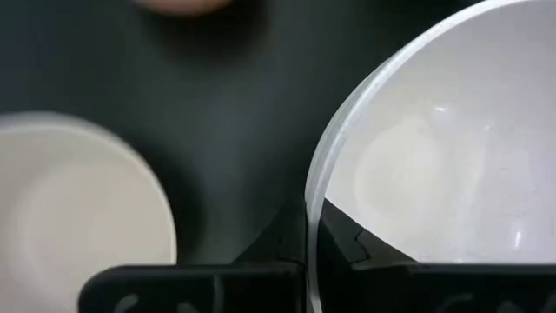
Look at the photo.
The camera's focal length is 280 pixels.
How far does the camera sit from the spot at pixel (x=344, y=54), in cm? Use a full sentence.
From the viewpoint of this photo, the spot at pixel (x=344, y=54) is 27.6 cm away.
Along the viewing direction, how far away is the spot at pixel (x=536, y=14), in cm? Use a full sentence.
The spot at pixel (x=536, y=14) has a depth from the camera of 9.8 cm.
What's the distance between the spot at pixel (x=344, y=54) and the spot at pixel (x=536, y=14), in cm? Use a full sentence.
The direct distance between the spot at pixel (x=344, y=54) and the spot at pixel (x=536, y=14) works out to 18.8 cm.
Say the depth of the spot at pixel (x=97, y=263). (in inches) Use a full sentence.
In this image, the depth of the spot at pixel (x=97, y=263) is roughly 9.4 in.
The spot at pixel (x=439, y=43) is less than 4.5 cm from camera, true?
no
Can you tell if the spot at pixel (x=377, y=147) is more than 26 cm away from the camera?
no
